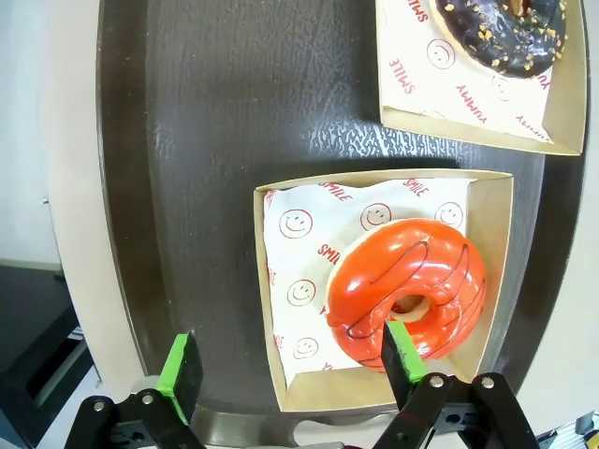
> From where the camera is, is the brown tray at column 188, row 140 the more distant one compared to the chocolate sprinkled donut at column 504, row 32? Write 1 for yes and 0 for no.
1
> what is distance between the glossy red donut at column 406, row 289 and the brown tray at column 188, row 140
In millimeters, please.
141
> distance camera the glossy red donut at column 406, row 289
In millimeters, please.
162
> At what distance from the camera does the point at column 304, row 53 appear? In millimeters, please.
163
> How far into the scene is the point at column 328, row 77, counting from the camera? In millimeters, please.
167
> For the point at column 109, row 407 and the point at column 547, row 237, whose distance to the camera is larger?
point at column 547, row 237
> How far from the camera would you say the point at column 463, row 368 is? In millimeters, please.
202
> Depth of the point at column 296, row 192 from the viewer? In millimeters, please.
178
